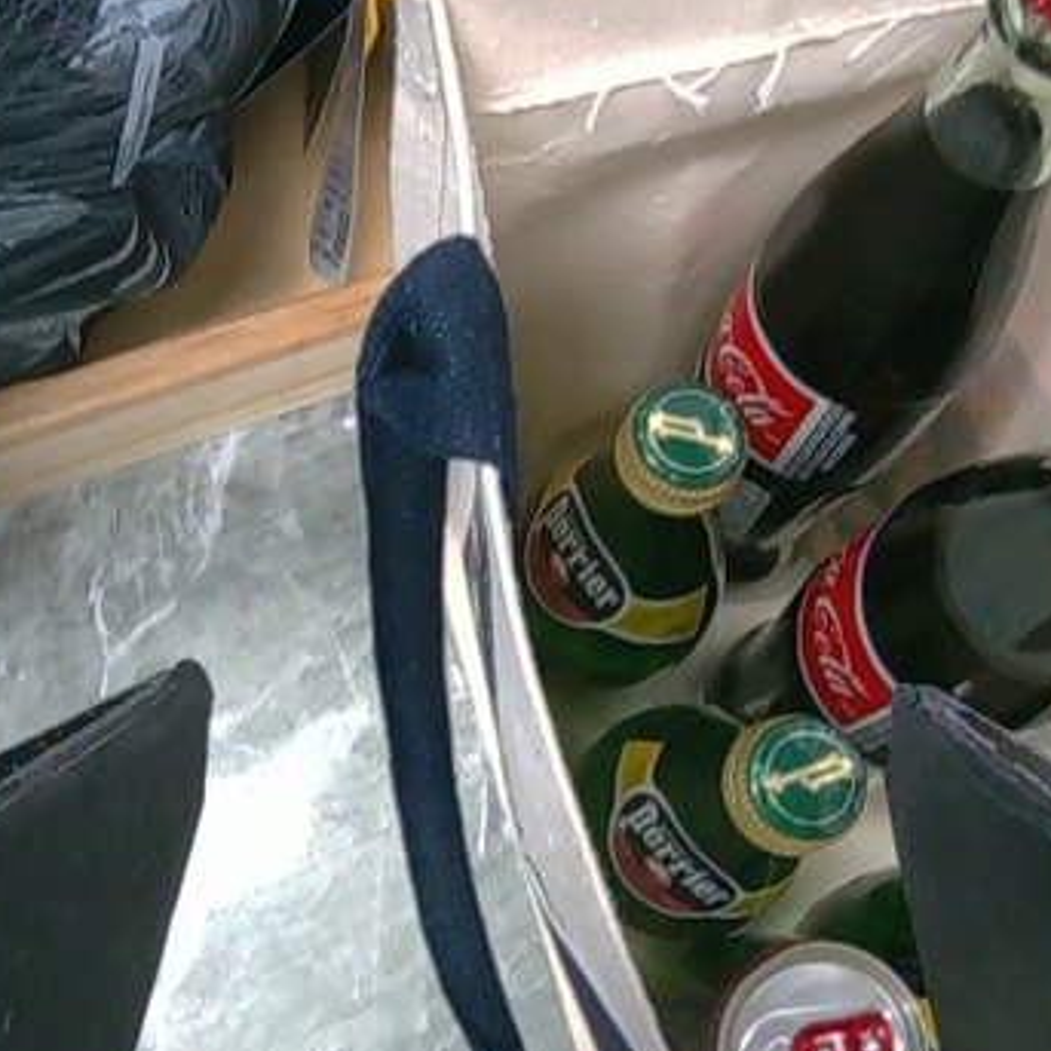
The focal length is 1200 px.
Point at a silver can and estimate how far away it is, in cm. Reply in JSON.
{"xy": [819, 1031], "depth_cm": 28.0}
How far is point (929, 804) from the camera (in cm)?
13.0
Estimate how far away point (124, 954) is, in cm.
12.3
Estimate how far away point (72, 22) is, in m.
0.218
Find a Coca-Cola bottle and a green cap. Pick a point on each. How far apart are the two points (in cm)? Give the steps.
Coca-Cola bottle: pixel (880, 289), depth ≈ 25.7 cm
Green cap: pixel (681, 436), depth ≈ 25.8 cm
Offset across the image ≈ 5.3 cm
Depth offset = 25.8 - 25.7 = 0.1 cm
Straight-line distance = sqrt(offset across the image^2 + depth offset^2) = sqrt(5.3^2 + 0.1^2) = 5.3 cm
